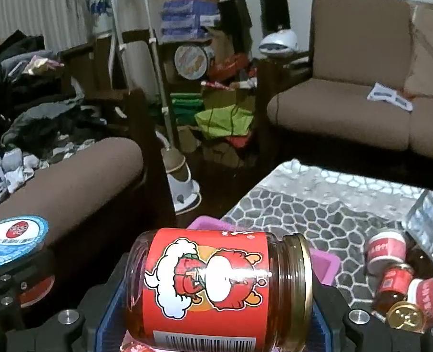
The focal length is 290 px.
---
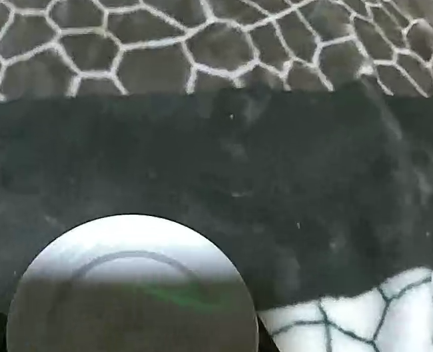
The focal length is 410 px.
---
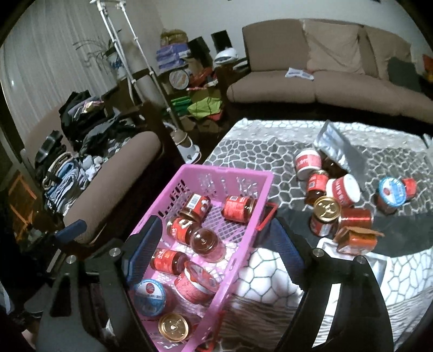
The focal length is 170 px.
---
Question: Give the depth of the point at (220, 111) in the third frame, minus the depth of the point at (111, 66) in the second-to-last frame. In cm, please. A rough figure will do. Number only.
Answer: 116

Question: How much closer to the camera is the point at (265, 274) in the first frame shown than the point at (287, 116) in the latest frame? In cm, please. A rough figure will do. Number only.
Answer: 92

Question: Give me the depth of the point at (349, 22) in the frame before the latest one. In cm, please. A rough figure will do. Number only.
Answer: 23

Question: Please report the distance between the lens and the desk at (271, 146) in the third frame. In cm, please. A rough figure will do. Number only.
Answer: 47

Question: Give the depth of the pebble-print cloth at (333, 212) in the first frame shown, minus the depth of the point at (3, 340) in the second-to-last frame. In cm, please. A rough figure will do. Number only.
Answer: 44

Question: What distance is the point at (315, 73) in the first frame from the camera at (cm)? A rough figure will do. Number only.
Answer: 157

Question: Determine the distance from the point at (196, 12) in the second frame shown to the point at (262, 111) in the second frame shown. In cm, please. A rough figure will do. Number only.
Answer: 7

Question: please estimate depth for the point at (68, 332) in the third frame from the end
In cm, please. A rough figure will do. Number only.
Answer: 7

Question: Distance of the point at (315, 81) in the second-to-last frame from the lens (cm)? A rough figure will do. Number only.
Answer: 19

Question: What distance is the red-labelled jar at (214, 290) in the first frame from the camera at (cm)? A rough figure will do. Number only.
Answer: 9

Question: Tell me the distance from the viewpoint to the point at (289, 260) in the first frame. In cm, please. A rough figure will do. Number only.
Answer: 9

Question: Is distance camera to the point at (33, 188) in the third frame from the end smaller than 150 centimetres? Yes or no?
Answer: yes

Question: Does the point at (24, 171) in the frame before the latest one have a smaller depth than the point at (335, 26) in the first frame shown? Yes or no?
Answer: yes

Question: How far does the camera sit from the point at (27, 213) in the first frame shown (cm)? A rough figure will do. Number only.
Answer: 65

